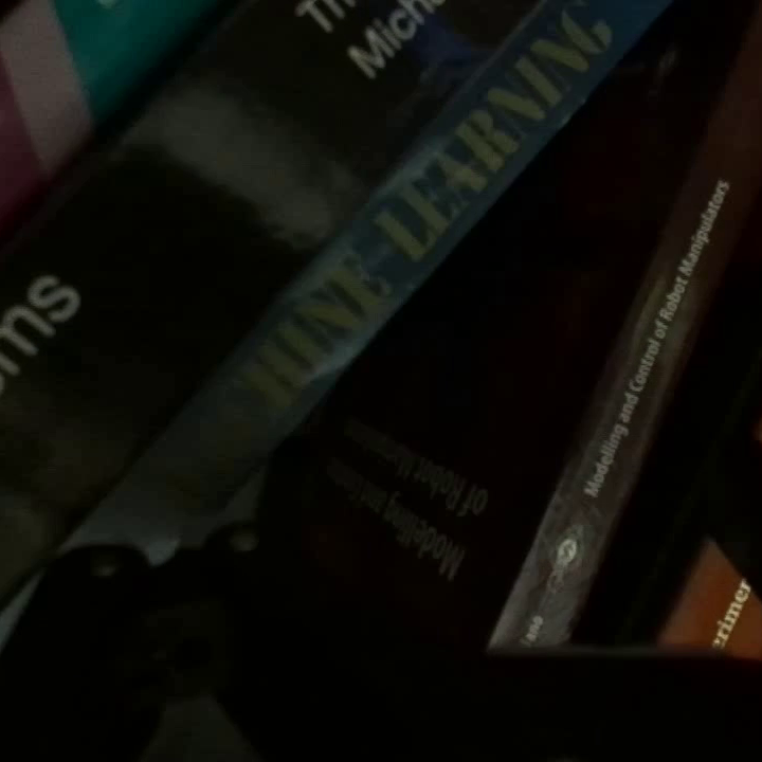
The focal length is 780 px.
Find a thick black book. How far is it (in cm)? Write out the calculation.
Position in the image: (249, 231)
Edges: (26, 230), (253, 450)
Size in the image = sqrt((253 - 26)^2 + (450 - 230)^2) = 316 px
True size: about 5.4 cm
Depth = focal length * true size / size in the image = 780 * 5.4 / 316 = 13.3 cm
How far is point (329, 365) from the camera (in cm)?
14.5
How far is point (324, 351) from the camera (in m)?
0.144
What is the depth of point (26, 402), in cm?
11.7
